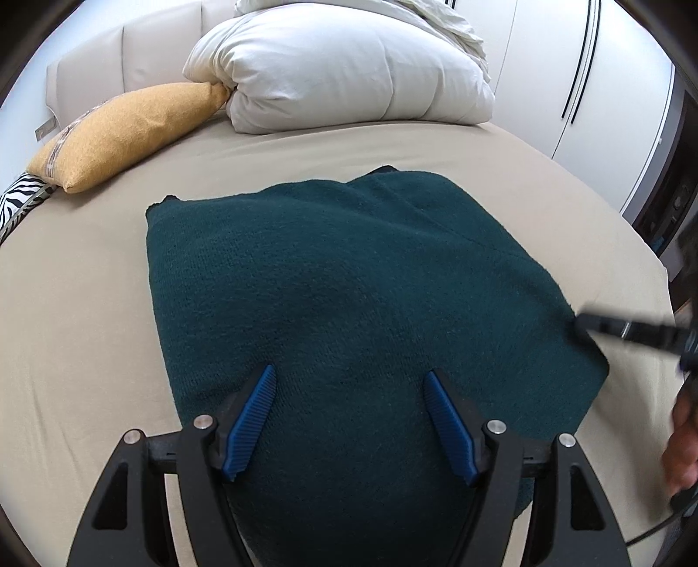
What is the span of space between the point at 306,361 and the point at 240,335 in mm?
33

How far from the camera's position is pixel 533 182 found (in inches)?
14.41

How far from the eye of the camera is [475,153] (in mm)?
375

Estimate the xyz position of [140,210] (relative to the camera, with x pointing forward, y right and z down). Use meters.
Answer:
(0.203, -0.214, -0.093)

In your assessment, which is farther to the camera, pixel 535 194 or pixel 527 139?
pixel 527 139

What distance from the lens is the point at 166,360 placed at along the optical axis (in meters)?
0.111

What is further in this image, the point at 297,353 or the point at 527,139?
the point at 527,139

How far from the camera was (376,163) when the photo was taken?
28.1cm

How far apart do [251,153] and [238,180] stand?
0.077 meters

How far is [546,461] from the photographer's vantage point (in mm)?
54

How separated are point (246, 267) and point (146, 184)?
0.834 feet

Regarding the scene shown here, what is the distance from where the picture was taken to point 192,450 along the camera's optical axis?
58 millimetres

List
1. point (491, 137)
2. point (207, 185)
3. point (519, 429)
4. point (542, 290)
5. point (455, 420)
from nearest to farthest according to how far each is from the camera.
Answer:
1. point (455, 420)
2. point (519, 429)
3. point (542, 290)
4. point (207, 185)
5. point (491, 137)

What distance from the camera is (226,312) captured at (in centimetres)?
11.9

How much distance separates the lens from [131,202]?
0.212 meters

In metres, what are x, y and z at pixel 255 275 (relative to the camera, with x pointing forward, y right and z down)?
(0.129, -0.046, -0.013)

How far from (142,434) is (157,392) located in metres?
0.063
